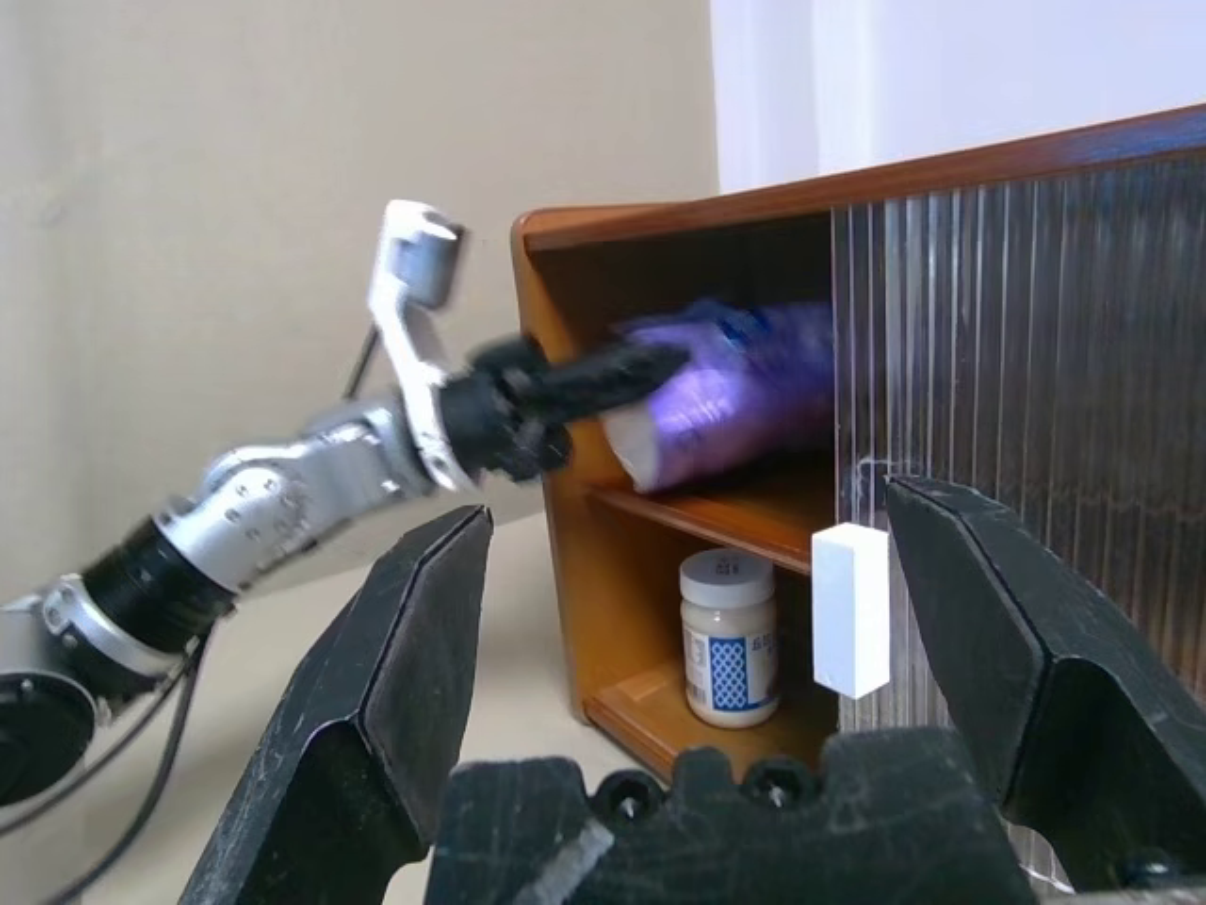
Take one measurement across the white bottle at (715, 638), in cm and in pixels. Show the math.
Real span ≈ 5.0 cm
Opposite edges: (684, 640), (774, 636)
Span in pixels = √((774 − 684)² + (640 − 636)²) = 90 px
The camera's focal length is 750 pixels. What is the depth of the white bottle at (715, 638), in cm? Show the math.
Depth = focal length × real span / span in pixels = 750 × 5.0 / 90 = 41.7 cm
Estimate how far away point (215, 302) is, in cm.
68.8
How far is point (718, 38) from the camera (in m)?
0.873
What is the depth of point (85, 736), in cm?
29.3
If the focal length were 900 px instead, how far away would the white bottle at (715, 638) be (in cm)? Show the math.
Depth = focal length × real span / span in pixels = 900 × 5.0 / 90 = 50.0 cm
